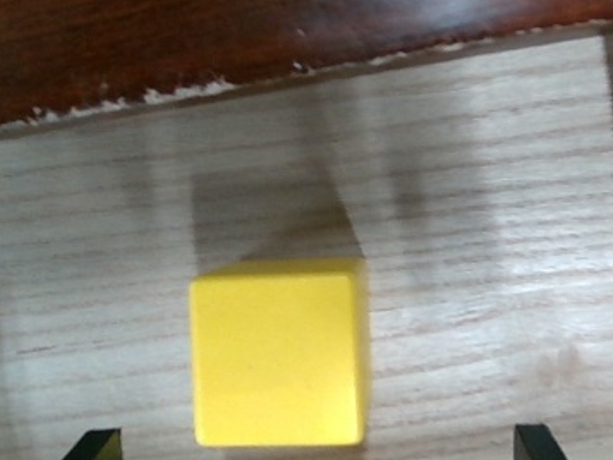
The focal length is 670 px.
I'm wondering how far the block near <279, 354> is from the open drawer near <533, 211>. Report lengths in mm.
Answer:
Around 103 millimeters, point to point.
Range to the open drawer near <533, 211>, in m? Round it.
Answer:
Around 0.23 meters.
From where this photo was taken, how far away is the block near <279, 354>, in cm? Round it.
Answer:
Approximately 19 centimeters.
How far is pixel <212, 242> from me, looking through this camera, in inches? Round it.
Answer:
Close to 10 inches.
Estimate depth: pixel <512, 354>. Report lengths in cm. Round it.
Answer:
Maybe 23 centimeters.
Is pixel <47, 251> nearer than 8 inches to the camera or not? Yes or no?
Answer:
No
